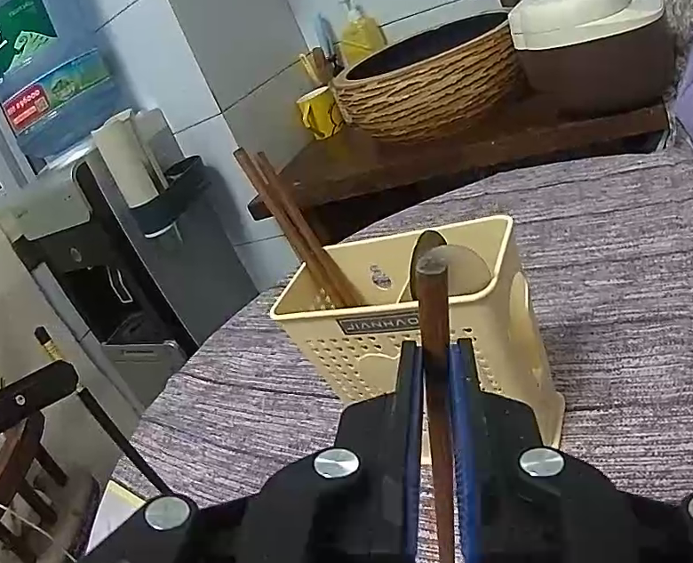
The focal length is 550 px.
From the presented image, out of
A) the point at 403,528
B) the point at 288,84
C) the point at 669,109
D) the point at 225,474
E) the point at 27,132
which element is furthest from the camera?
the point at 288,84

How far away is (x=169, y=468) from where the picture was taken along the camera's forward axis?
49.9 centimetres

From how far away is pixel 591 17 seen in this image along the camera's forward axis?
23.82 inches

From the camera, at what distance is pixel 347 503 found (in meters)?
0.081

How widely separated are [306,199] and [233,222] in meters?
0.270

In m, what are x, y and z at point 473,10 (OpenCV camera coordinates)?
(0.272, -0.606, 1.094)

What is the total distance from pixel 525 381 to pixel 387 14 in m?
1.116

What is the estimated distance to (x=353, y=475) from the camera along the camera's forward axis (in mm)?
83

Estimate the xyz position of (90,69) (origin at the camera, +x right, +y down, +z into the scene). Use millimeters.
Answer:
(-540, -406, 970)

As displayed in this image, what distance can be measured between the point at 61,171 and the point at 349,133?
622 millimetres

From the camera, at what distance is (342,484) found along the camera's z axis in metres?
0.081

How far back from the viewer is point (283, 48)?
1.225 meters

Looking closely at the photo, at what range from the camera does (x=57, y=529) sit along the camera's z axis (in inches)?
25.93

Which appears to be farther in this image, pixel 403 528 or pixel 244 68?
pixel 244 68

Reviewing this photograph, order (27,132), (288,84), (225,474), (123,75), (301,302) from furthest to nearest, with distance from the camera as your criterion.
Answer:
(288,84) → (123,75) → (27,132) → (225,474) → (301,302)

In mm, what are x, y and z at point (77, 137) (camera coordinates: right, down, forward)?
(-560, -272, 995)

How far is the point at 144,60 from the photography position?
103.5cm

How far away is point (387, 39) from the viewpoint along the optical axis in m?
1.209

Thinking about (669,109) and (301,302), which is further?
(669,109)

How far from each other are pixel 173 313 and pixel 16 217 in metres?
0.439

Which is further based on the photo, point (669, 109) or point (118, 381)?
point (118, 381)

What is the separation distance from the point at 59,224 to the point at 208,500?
31.14 inches
